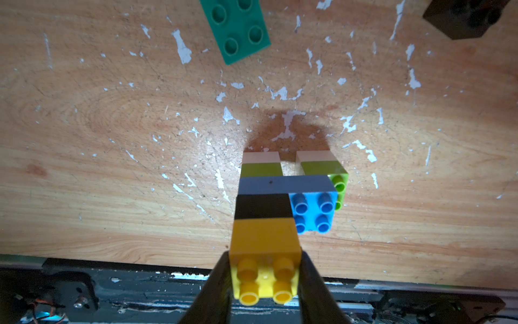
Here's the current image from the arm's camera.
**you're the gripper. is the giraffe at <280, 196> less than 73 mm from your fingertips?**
yes

